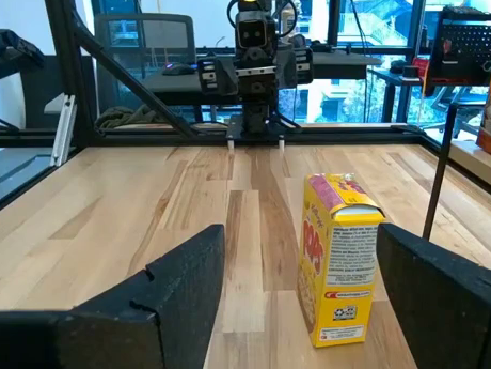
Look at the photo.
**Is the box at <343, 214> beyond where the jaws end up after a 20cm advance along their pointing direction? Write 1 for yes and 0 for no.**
0

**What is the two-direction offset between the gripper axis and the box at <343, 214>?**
Move the gripper 3.6cm to the right and 4.8cm down.

